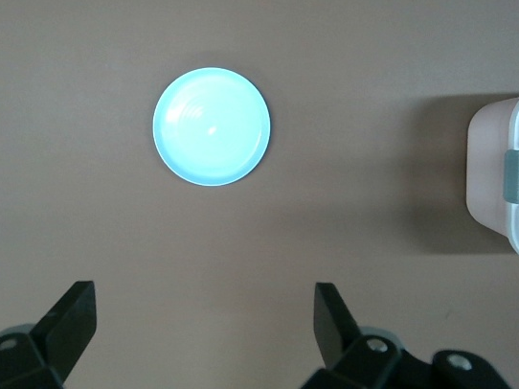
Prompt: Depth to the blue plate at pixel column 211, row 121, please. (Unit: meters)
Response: 0.599m

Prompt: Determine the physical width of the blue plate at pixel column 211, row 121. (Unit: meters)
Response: 0.185m

